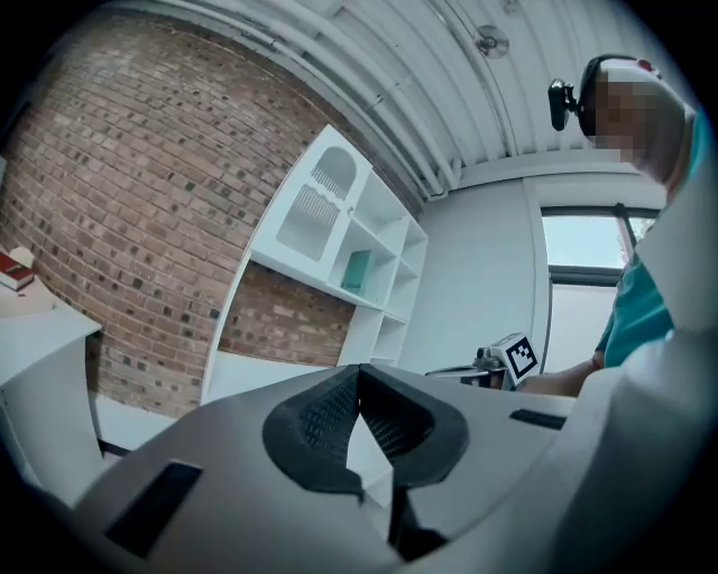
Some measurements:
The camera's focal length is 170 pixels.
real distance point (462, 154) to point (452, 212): 0.60 m
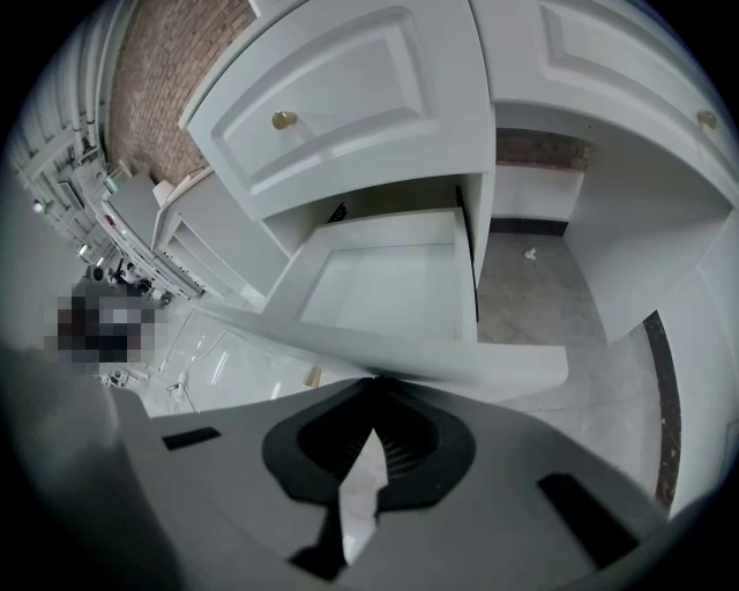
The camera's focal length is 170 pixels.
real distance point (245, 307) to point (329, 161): 1.28 m
